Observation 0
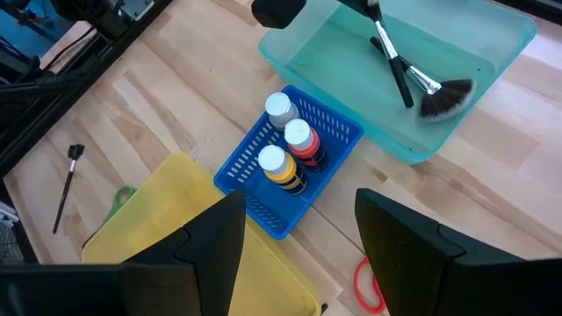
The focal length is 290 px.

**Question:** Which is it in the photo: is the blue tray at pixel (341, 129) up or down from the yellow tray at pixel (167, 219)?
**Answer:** up

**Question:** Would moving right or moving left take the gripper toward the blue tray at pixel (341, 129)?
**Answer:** right

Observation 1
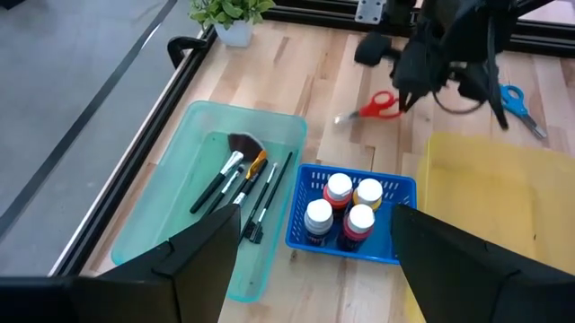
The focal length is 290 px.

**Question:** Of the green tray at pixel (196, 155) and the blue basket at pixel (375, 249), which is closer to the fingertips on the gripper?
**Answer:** the blue basket

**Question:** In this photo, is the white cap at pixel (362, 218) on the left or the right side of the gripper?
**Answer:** right

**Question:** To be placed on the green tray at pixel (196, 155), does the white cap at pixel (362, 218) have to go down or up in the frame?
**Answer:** up

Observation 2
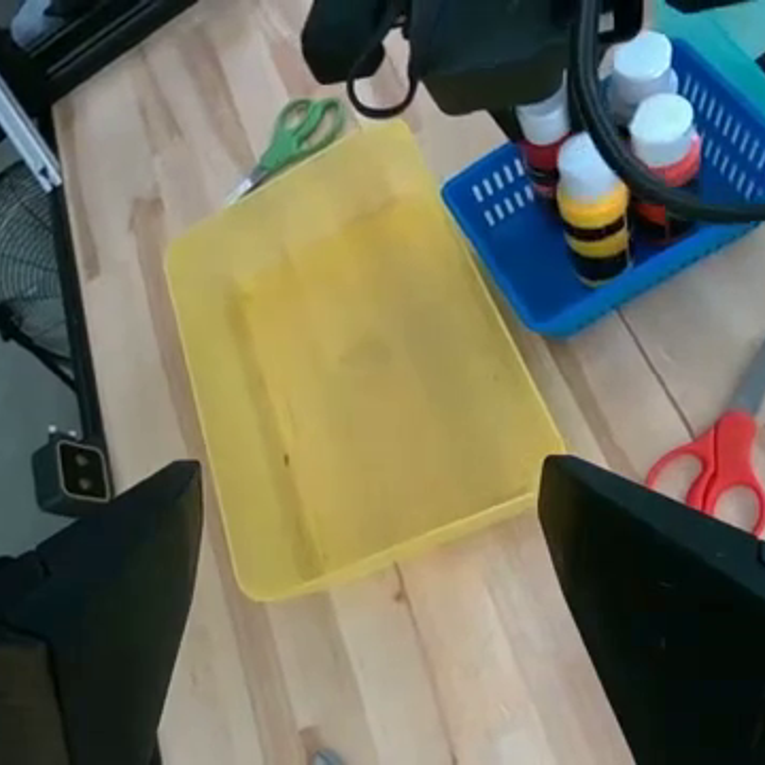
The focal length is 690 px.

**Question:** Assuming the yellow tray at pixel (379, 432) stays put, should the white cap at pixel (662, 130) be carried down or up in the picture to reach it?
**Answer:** down

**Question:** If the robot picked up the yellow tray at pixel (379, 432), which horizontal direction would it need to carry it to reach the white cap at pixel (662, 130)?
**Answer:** right

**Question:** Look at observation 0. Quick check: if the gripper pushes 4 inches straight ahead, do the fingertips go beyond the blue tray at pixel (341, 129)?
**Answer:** no

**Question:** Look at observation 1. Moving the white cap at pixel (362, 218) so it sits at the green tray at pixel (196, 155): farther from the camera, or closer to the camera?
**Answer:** farther

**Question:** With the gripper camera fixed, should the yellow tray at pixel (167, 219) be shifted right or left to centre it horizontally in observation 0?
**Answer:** right

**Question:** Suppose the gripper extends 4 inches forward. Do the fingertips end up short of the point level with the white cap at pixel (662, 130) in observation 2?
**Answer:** yes

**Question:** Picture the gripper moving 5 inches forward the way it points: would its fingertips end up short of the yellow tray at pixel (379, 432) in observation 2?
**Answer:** yes

